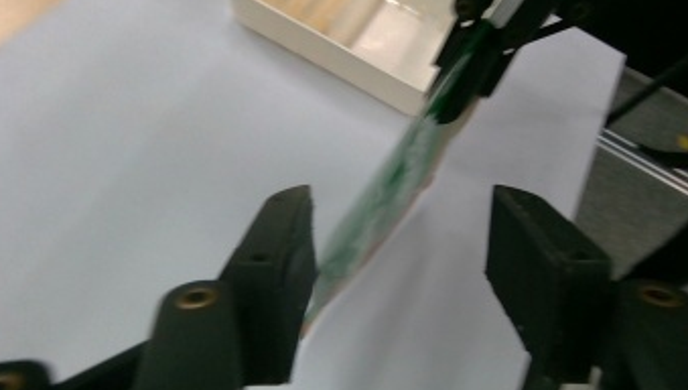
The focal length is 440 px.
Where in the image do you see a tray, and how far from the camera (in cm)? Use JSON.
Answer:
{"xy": [335, 11], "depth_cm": 43.8}

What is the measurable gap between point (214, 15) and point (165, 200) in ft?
0.626

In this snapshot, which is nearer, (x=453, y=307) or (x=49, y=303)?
(x=49, y=303)

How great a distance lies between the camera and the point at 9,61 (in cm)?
36.0

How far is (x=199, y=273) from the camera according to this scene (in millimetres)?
323

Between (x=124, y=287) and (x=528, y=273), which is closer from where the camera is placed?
(x=528, y=273)

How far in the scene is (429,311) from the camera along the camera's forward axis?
1.120 ft

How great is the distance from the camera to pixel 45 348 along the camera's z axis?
0.288 meters

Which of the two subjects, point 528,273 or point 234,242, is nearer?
point 528,273

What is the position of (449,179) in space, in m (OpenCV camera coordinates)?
(0.095, -0.014, 0.392)

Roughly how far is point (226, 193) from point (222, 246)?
0.043m

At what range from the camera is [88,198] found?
0.330 metres

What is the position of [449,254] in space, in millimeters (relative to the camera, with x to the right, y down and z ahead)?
(88, 50, 363)

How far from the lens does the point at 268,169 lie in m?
0.365

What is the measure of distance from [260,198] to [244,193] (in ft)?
0.043

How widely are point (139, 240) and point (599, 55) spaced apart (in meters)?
0.513

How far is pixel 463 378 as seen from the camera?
0.326 m

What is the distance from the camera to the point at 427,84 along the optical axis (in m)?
0.428
